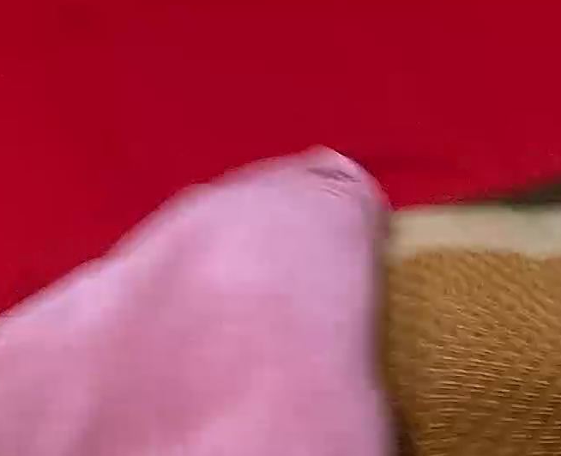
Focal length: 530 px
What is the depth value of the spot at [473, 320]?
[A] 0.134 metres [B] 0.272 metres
[B] 0.272 metres
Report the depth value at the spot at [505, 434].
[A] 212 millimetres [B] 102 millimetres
[A] 212 millimetres
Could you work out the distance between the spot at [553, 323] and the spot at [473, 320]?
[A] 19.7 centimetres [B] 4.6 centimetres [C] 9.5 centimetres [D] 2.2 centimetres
[B] 4.6 centimetres
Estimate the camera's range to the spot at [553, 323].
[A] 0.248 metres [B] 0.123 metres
[A] 0.248 metres
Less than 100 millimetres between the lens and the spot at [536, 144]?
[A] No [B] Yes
[A] No
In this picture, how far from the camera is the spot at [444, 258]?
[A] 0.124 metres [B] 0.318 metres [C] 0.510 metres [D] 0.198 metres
[B] 0.318 metres
